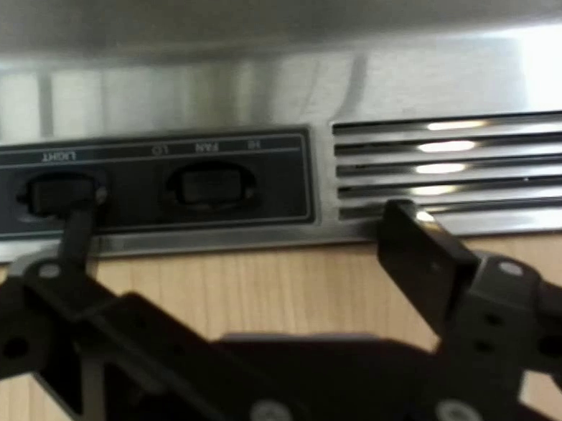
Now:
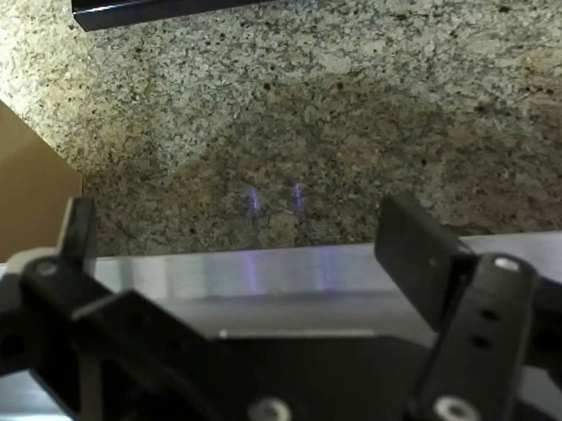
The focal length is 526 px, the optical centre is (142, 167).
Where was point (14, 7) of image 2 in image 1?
out of view
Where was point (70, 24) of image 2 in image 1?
out of view
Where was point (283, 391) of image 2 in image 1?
on the gripper
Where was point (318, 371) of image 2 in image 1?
on the gripper
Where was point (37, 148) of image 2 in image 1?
out of view
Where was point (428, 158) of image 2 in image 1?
out of view
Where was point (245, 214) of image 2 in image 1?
out of view
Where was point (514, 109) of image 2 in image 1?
out of view
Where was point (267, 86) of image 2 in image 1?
out of view
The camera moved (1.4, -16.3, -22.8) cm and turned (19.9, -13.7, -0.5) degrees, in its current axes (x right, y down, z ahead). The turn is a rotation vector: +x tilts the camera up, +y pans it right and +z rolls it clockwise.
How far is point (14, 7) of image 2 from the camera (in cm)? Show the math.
Match in image 1: out of view, so can't triangulate
Estimated depth: about 96.7 cm
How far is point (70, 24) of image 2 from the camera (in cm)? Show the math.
Match in image 1: out of view, so can't triangulate
Estimated depth: about 92.3 cm
